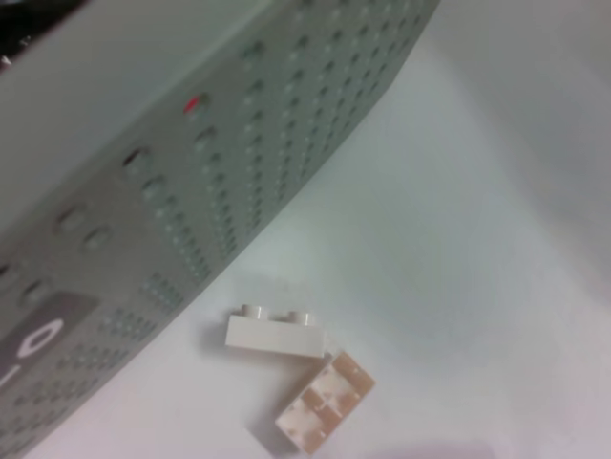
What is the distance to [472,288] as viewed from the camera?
207 millimetres

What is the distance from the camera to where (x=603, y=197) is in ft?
0.719

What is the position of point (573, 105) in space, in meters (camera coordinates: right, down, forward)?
(0.106, -0.049, 0.226)

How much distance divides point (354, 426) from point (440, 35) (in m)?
0.149

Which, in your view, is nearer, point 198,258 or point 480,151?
point 198,258

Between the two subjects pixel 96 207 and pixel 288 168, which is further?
pixel 288 168

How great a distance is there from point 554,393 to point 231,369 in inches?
4.36

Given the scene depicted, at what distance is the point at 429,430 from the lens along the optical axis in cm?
19.5

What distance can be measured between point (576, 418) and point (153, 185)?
0.178 meters

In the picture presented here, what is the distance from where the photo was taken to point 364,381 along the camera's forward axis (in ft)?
0.620

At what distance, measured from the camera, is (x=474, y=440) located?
196mm

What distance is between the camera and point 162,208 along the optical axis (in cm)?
9.6

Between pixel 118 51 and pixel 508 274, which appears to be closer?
pixel 118 51

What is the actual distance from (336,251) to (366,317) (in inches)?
1.00

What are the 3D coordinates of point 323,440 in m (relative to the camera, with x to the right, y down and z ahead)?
(0.008, 0.066, 0.186)

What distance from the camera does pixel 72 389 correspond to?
0.472ft

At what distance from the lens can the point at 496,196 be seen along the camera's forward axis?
21.5cm
